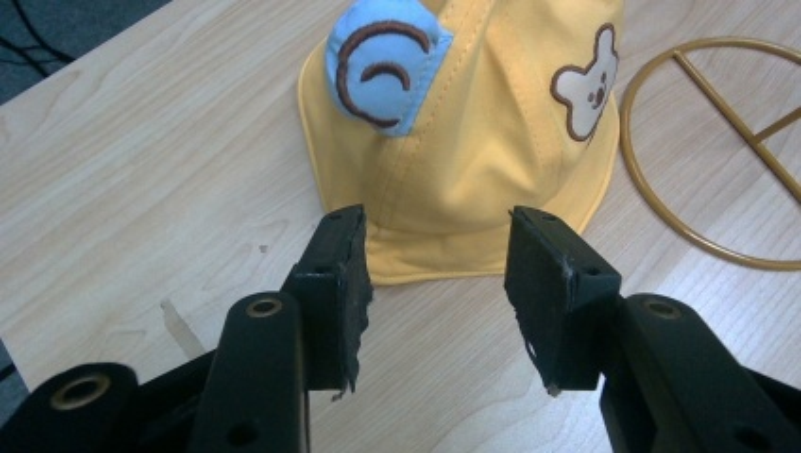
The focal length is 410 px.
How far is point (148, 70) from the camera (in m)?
0.28
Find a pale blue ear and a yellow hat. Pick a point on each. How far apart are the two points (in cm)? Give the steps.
Pale blue ear: pixel (388, 46), depth ≈ 12.8 cm
Yellow hat: pixel (460, 110), depth ≈ 15.4 cm
Gap in the image plane ≈ 2.9 cm
Depth gap = 15.4 - 12.8 = 2.6 cm
Distance = sqrt(gap in the image plane^2 + depth gap^2) = sqrt(2.9^2 + 2.6^2) = 3.9 cm
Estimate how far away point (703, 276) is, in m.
0.23
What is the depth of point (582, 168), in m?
0.23
